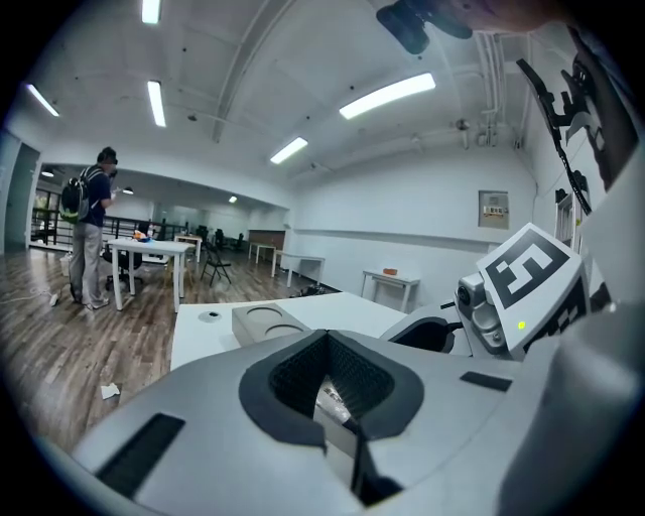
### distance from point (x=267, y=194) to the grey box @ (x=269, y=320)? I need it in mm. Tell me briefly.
Straight-line distance, point (x=267, y=194) to the grey box @ (x=269, y=320): 4715 mm.

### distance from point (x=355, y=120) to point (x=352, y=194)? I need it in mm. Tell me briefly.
Straight-line distance, point (x=355, y=120) to point (x=352, y=194): 1519 mm.

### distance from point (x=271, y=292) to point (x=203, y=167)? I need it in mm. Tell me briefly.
Straight-line distance, point (x=271, y=292) to point (x=203, y=167): 3634 mm.

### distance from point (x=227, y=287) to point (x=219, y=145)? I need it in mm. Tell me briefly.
Straight-line distance, point (x=227, y=287) to point (x=219, y=145): 3728 mm.

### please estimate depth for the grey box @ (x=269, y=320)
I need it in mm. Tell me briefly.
The z-distance from the camera to the grey box @ (x=269, y=320) is 295 mm.

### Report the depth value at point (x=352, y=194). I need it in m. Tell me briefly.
In this image, the depth of point (x=352, y=194) is roughly 3.295 m.

